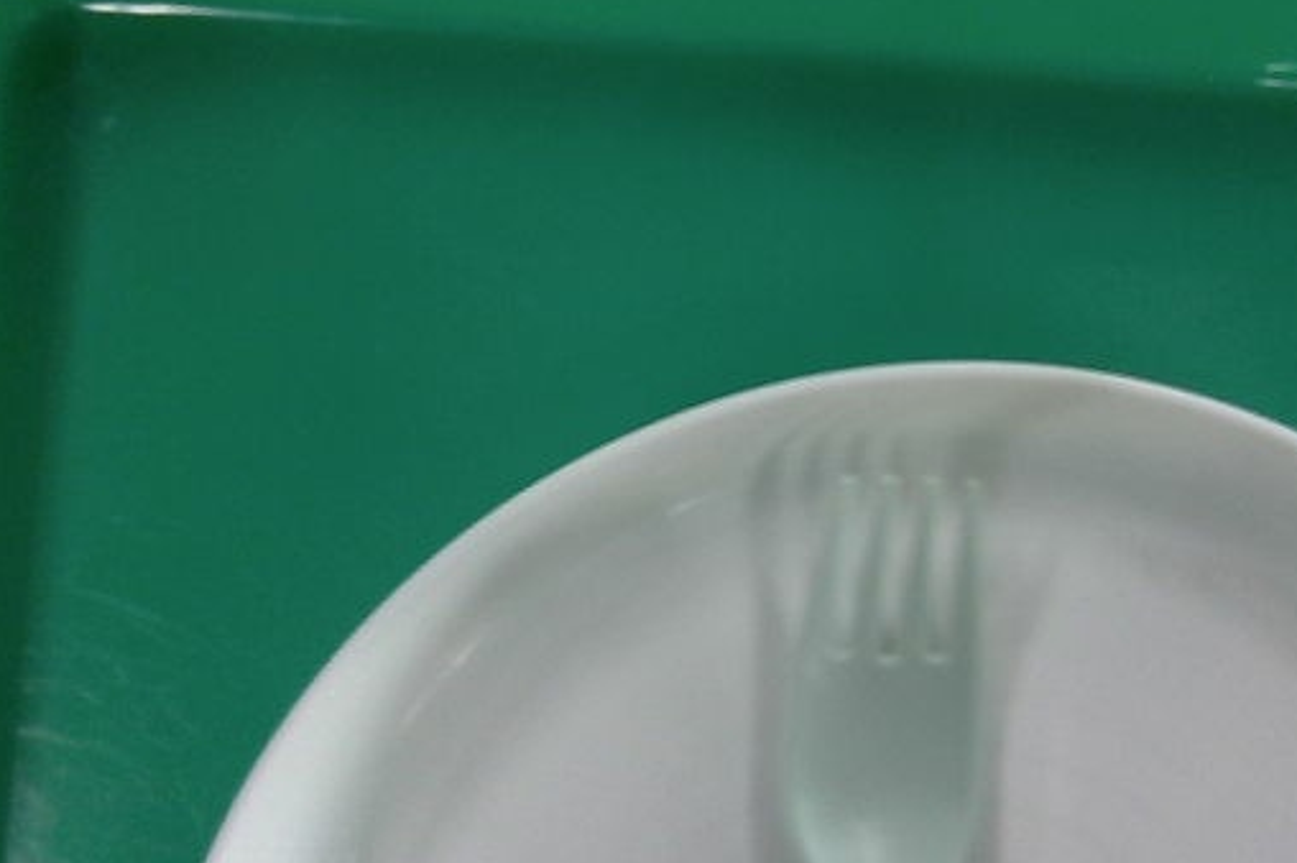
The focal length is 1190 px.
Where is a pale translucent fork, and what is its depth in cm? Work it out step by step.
Location: (882, 744)
Edge pixels: (785, 728), (979, 728)
Size in the image = 979 - 785 = 194 px
Real size ≈ 2.5 cm
Distance = focal length × real size / size in the image = 1190 × 2.5 / 194 = 15.3 cm
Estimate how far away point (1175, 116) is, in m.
0.158
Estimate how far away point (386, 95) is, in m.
0.159
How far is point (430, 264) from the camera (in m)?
0.158
